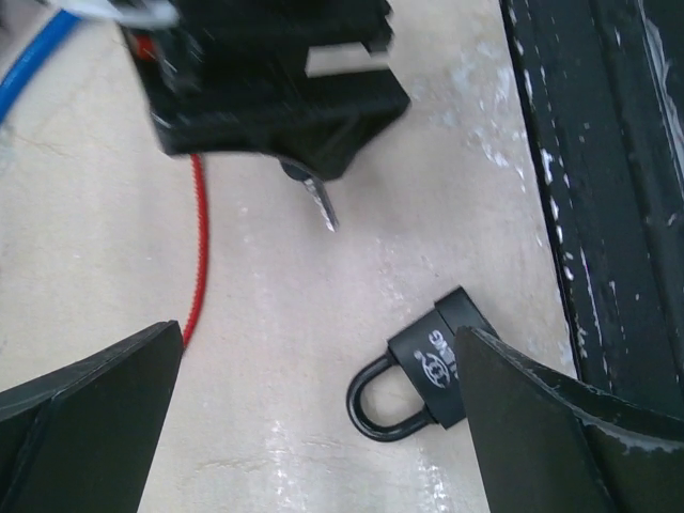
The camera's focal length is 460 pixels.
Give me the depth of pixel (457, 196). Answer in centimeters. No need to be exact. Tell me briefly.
Pixel (457, 196) is at a depth of 25 cm.
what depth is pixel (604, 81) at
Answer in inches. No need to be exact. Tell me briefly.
In camera coordinates, pixel (604, 81) has a depth of 9 in.
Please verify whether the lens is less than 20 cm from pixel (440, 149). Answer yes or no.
no
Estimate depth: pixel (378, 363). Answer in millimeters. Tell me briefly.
Relative to the camera, pixel (378, 363) sits at a depth of 240 mm.
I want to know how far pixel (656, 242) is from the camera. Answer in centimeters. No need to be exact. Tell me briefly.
Pixel (656, 242) is at a depth of 22 cm.
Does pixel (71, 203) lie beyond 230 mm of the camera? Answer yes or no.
yes
